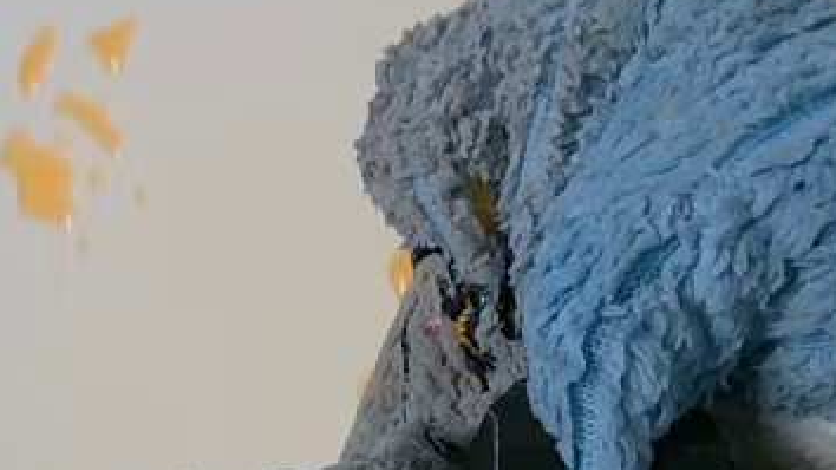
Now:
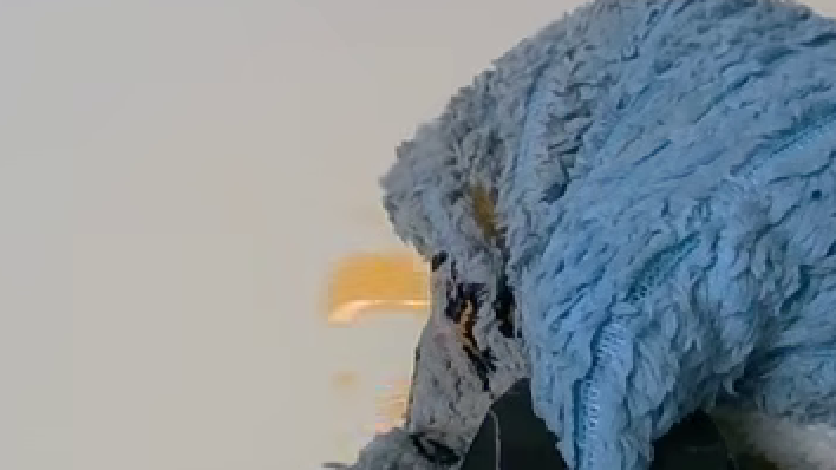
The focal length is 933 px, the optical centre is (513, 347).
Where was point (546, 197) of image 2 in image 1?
moved
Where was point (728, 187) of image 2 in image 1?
moved
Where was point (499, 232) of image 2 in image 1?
moved
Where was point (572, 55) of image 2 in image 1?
moved
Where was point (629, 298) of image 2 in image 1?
moved
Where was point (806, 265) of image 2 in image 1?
moved
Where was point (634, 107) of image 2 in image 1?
moved
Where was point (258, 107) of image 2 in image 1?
out of view
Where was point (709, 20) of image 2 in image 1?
moved
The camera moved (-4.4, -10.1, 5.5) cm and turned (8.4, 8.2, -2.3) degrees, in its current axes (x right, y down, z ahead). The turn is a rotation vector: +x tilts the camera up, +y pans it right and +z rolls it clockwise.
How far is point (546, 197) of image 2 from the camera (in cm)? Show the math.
In image 1: it moved, so can't triangulate
Estimated depth ≈ 11.6 cm
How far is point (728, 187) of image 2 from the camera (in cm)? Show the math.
In image 1: it moved, so can't triangulate
Estimated depth ≈ 10.8 cm
